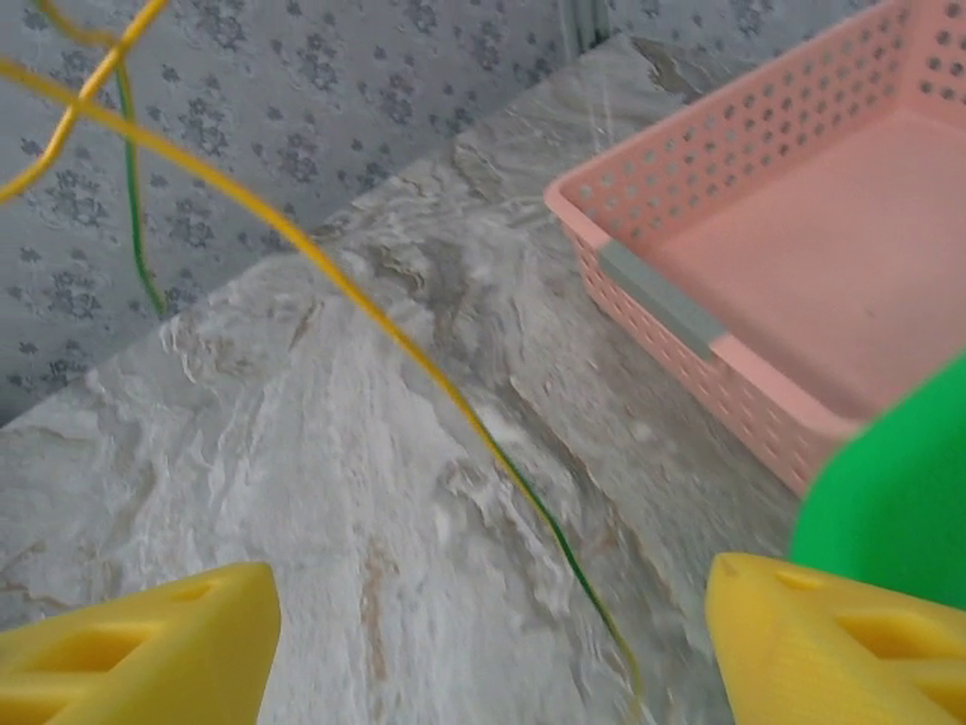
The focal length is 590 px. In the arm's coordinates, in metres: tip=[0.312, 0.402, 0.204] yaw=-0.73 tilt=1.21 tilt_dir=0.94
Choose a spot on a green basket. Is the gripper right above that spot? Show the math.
Green basket: at (883, 512)
Going straight down, the gripper lands: below the picture
Offset right in the picture ≈ 0.097 m
Offset up in the picture ≈ 0.048 m
Picture right, in the arm's axes = (cos(yaw), sin(yaw)) = (cos(-0.73), sin(-0.73)) = (0.745, -0.667)
Picture up, in the arm's axes = (-sin(yaw), cos(yaw)) = (0.667, 0.745)
Move = offset right × picture right + offset up × picture up = 0.097 × (0.745, -0.667) + 0.048 × (0.667, 0.745) = (0.104, -0.029) m
Goal = tip + move = (0.312, 0.402) + (0.104, -0.029) = (0.416, 0.373) m
Distance to move = √(0.104² + (-0.029)²) = 0.108 m
Lined up (within 0.02 m)? 0.108 ≥ 0.02, so no
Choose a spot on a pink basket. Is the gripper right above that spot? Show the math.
Pink basket: at (773, 234)
Going straight down, the gripper lands: below the picture
Offset right in the picture ≈ 0.145 m
Offset up in the picture ≈ 0.274 m
Picture right, in the arm's axes = (cos(yaw), sin(yaw)) = (cos(-0.73), sin(-0.73)) = (0.745, -0.667)
Picture up, in the arm's axes = (-sin(yaw), cos(yaw)) = (0.667, 0.745)
Move = offset right × picture right + offset up × picture up = 0.145 × (0.745, -0.667) + 0.274 × (0.667, 0.745) = (0.291, 0.107) m
Goal = tip + move = (0.312, 0.402) + (0.291, 0.107) = (0.603, 0.509) m
Distance to move = √(0.291² + 0.107²) = 0.310 m
Lined up (within 0.02 m)? 0.310 ≥ 0.02, so no
